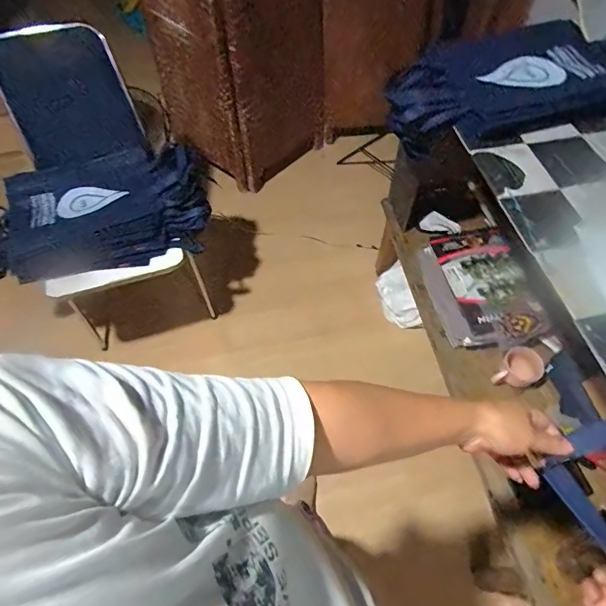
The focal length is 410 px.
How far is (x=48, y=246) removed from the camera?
1231 mm

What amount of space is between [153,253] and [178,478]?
1.123 m

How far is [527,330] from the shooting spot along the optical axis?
3.470 feet

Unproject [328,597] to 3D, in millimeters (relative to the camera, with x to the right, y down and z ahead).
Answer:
(18, 210, 292)

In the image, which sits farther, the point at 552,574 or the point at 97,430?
the point at 552,574

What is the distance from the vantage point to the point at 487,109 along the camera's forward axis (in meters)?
0.943

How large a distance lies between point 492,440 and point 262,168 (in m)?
1.816

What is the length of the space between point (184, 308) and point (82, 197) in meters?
0.447

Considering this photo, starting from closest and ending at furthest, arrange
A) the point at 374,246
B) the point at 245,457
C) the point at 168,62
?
the point at 245,457
the point at 168,62
the point at 374,246

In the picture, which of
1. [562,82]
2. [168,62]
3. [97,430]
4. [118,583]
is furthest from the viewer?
[168,62]

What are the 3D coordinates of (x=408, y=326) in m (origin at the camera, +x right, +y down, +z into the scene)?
(0.395, 0.089, 1.538)

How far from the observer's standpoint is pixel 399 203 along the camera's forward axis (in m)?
1.362

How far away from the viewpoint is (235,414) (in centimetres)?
27.3

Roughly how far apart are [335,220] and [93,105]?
3.422 feet

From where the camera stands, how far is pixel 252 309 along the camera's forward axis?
1626 millimetres

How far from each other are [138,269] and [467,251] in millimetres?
964

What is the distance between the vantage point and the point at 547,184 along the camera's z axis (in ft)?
2.675

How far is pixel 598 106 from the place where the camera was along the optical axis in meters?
0.930

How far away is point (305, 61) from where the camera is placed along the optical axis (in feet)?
5.199

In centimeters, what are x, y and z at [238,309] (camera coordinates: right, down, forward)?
(-25.6, 2.5, 162.1)

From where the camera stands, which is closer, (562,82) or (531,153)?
(531,153)

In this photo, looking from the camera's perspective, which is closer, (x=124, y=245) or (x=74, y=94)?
(x=74, y=94)

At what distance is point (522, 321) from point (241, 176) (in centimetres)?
137.4
